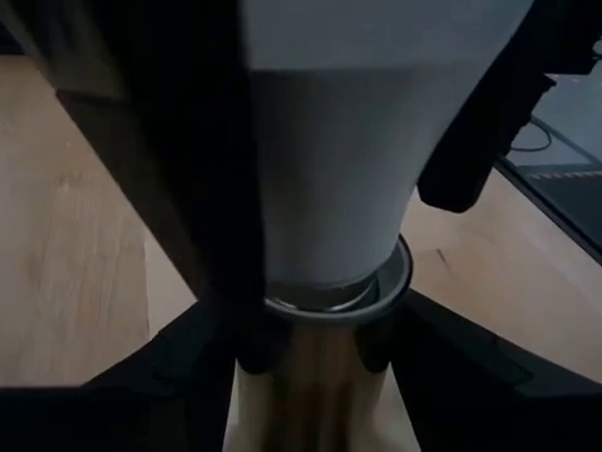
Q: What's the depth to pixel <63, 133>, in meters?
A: Approximately 0.249m.
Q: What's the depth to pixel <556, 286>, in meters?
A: Approximately 0.226m.
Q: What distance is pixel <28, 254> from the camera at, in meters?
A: Approximately 0.176m.
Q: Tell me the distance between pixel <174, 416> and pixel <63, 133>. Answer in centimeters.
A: Approximately 25.1cm.
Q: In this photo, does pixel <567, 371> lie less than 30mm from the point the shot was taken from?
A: No.
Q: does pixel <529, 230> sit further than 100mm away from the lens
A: Yes.
